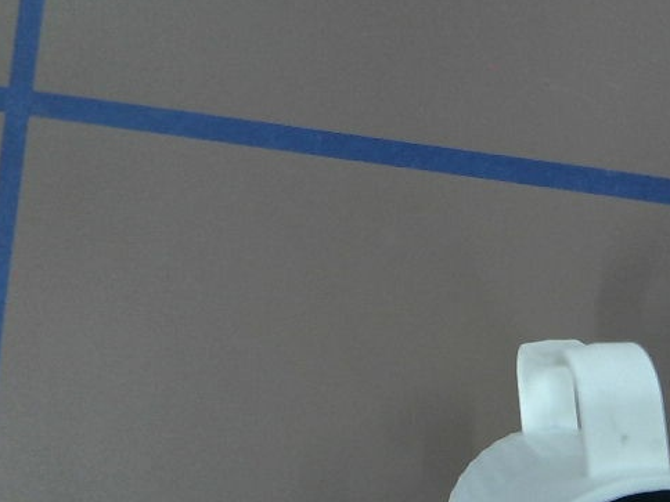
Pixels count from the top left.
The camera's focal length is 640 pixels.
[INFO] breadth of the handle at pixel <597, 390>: 3.1 cm
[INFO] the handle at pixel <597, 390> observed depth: 15.4 cm
